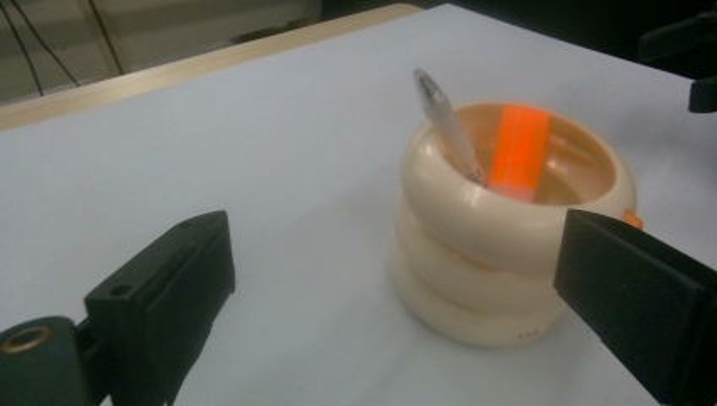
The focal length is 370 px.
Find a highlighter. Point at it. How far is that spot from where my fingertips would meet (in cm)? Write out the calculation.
Where the fingertips would meet: at (390, 227), depth ≈ 11.4 cm
Highlighter: at (521, 141), depth ≈ 18.3 cm
Ahead = object depth − fingertip depth = 18.3 − 11.4 = 6.9 cm
Right of the fingertips ≈ 7.2 cm
Down from the fingertips ≈ -3.9 cm
Distance = √(ahead² + right² + down²) = √(6.9² + 7.2² + (-3.9)²) = 10.7 cm
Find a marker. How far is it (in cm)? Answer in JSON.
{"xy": [433, 100], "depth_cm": 15.4}
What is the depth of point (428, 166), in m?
0.155
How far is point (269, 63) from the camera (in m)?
0.434
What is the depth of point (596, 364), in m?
0.194
